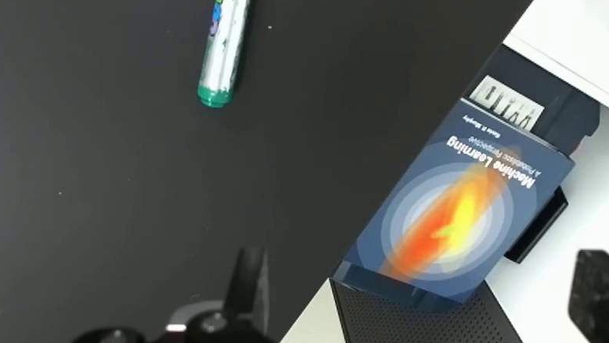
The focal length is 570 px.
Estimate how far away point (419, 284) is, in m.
0.745
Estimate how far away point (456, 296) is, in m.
0.768
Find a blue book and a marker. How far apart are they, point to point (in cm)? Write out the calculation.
Blue book: at (484, 176), depth ≈ 67.8 cm
Marker: at (229, 18), depth ≈ 29.7 cm
Offset across the image ≈ 25.4 cm
Depth offset = 67.8 - 29.7 = 38.1 cm
Straight-line distance = sqrt(offset across the image^2 + depth offset^2) = sqrt(25.4^2 + 38.1^2) = 45.8 cm
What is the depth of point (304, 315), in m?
1.281
